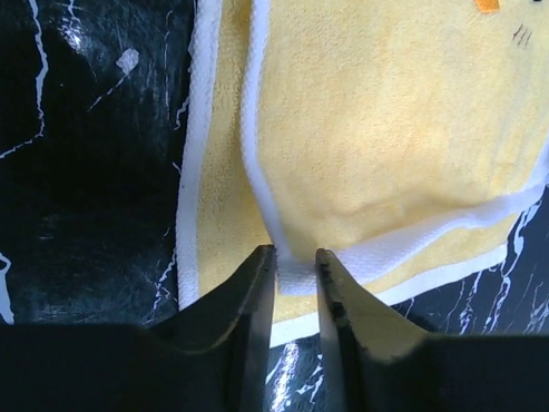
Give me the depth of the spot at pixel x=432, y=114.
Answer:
7.3 inches.
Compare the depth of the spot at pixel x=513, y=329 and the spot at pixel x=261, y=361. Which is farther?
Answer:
The spot at pixel x=513, y=329.
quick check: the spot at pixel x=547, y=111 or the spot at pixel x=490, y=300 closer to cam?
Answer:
The spot at pixel x=547, y=111.
